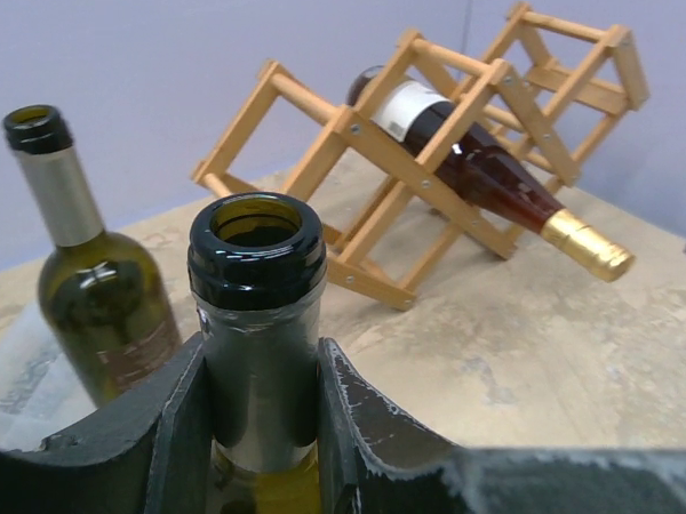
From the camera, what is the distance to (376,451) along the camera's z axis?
2.69 inches

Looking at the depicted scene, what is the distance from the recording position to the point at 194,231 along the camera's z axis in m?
0.097

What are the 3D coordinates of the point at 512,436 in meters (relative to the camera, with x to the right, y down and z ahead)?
(0.141, 0.151, 0.425)

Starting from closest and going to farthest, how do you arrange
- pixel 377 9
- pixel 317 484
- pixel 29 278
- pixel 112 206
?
pixel 317 484
pixel 29 278
pixel 112 206
pixel 377 9

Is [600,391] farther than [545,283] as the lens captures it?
No

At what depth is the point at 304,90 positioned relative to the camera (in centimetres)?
38.9

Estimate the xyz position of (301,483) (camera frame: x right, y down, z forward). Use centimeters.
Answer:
(-1.2, 6.1, 13.2)

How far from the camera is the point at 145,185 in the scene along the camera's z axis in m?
0.637

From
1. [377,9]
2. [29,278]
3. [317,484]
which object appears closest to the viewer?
[317,484]

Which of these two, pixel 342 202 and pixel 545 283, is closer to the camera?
pixel 545 283

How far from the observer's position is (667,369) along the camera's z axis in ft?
1.585

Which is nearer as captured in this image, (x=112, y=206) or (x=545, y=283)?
(x=545, y=283)

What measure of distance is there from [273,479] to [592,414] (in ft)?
1.311

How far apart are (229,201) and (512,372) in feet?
1.407

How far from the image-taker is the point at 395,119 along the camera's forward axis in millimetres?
499

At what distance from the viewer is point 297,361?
0.111 metres

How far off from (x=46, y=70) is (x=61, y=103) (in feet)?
0.123

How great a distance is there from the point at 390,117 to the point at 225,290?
43.8 cm

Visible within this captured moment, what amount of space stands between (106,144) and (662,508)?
647 mm

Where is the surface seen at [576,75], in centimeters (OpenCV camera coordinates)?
(21.8, -17.0, 48.7)

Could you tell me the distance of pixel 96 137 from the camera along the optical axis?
568 mm

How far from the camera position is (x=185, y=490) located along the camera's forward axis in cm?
8.6

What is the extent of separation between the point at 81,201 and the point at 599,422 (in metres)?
0.437
